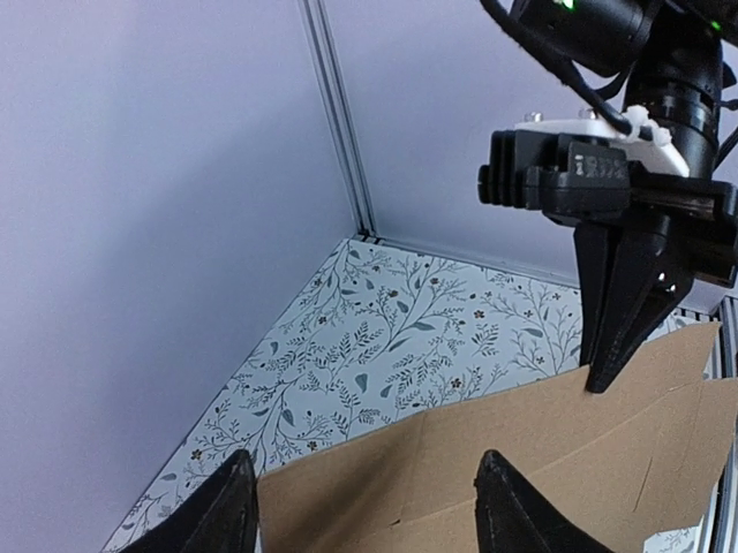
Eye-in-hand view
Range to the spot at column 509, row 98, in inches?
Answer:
19.9 inches
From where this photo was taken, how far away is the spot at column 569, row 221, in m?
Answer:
0.175 meters
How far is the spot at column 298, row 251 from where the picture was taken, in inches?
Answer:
26.9 inches
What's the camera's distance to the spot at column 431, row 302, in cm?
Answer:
63.4 centimeters
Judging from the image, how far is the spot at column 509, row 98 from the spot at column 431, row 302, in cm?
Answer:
34.1 centimeters
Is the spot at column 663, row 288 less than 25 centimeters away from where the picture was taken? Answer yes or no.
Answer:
Yes
